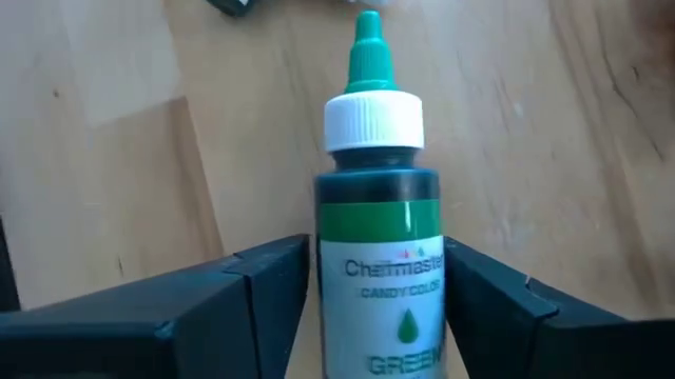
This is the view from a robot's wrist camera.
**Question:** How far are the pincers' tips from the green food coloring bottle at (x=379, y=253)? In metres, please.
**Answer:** 0.031 metres.

